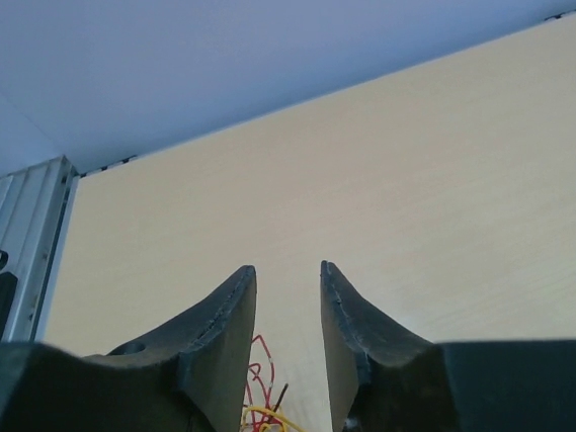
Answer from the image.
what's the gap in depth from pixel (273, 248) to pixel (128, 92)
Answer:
14.0cm
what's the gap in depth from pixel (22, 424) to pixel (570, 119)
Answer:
33.1cm
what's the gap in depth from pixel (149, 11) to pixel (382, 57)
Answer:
9.0cm
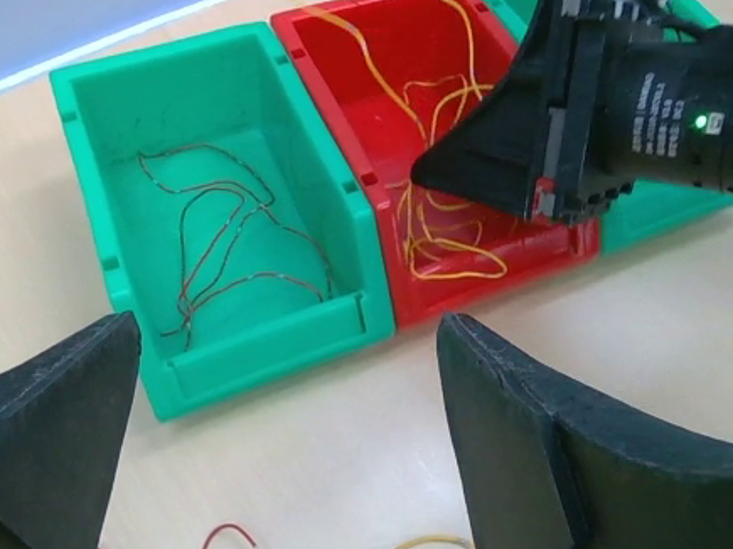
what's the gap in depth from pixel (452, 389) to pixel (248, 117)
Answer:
24.2cm
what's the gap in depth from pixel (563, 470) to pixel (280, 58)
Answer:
25.8cm
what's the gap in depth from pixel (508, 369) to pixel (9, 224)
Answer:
25.8cm
